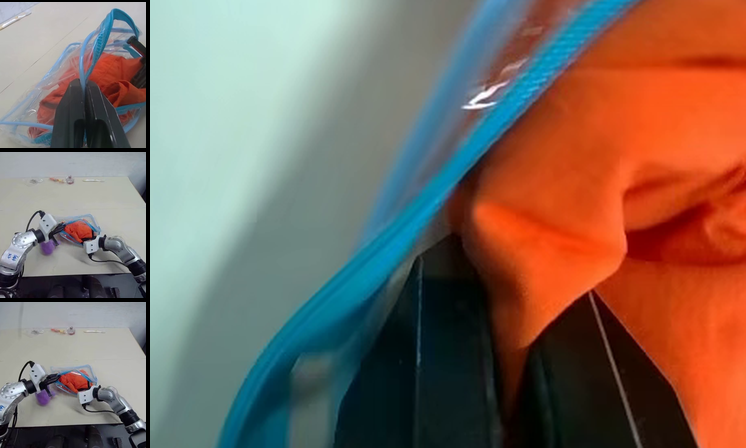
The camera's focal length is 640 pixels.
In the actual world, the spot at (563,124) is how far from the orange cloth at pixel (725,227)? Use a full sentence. The actual distance between the spot at (563,124) and the orange cloth at pixel (725,227) is close to 3.9 centimeters.
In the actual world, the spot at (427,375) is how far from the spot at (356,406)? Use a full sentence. The actual distance between the spot at (427,375) and the spot at (356,406) is close to 0.8 centimeters.
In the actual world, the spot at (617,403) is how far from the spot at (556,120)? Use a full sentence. The actual distance between the spot at (617,403) and the spot at (556,120) is close to 3.0 centimeters.
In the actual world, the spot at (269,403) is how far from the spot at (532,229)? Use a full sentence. The actual distance between the spot at (269,403) and the spot at (532,229) is close to 3.9 centimeters.
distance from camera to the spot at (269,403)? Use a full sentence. In camera coordinates, the spot at (269,403) has a depth of 7.9 centimeters.
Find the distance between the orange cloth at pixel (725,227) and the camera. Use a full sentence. Looking through the camera, the orange cloth at pixel (725,227) is about 9.4 centimeters away.
